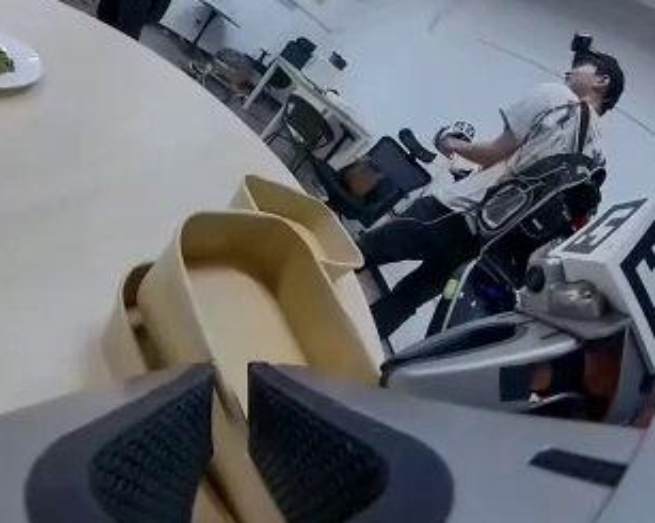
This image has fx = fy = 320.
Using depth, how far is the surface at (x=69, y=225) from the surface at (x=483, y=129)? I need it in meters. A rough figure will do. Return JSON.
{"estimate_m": 3.01}
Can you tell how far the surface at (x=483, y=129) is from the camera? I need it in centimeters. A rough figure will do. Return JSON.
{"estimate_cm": 257}
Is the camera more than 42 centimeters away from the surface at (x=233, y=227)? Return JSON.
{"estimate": false}
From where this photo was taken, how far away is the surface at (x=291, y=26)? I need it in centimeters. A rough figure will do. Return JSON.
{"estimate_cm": 388}
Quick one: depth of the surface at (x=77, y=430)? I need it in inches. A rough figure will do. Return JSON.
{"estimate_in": 2}
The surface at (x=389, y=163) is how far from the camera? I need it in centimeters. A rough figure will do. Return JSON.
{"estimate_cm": 255}
